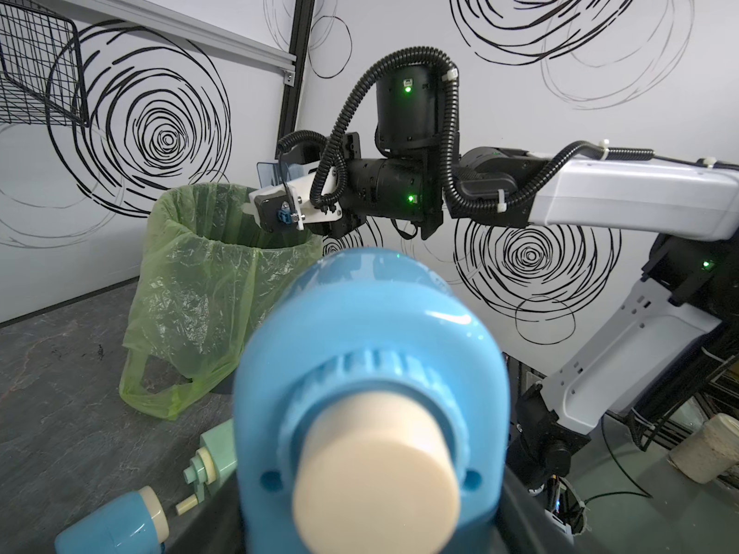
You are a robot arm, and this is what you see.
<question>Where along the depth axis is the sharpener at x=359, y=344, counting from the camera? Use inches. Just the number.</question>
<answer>2.3</answer>
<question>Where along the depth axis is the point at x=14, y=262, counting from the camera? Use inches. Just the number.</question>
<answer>18.0</answer>
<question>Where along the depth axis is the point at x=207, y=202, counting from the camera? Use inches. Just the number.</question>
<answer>17.7</answer>
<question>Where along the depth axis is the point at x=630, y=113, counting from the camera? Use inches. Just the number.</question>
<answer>21.1</answer>
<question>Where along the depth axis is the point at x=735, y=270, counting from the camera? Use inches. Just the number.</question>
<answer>11.3</answer>
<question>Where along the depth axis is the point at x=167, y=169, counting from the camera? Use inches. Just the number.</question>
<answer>24.0</answer>
